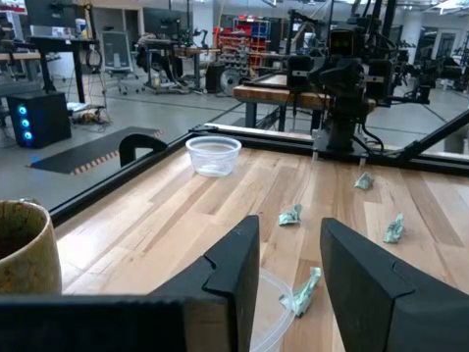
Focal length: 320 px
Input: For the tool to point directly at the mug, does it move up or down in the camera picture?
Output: Down
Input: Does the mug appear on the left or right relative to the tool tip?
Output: Left
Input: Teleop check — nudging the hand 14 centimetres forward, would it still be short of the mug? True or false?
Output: False
